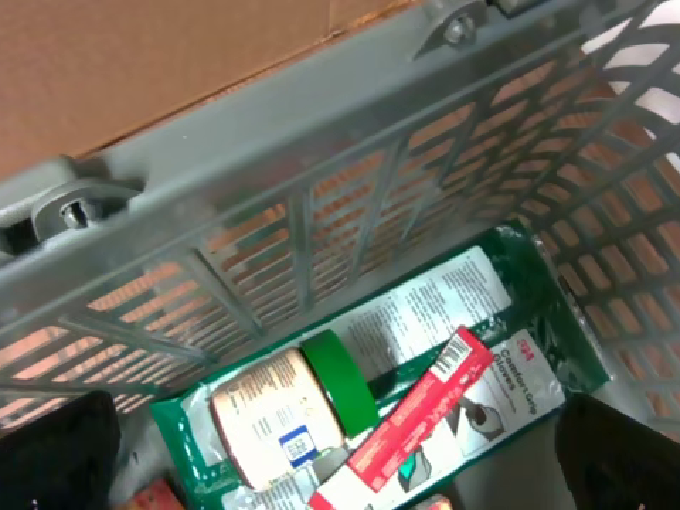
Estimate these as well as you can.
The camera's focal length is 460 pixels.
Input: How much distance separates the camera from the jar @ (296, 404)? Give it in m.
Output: 0.253 metres
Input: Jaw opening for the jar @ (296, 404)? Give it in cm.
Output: 6.0 centimetres
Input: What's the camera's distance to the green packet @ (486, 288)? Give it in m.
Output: 0.341 metres
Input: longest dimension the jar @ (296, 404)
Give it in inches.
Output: 3.3 inches
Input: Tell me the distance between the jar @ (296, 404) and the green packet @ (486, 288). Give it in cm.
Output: 17.0 centimetres
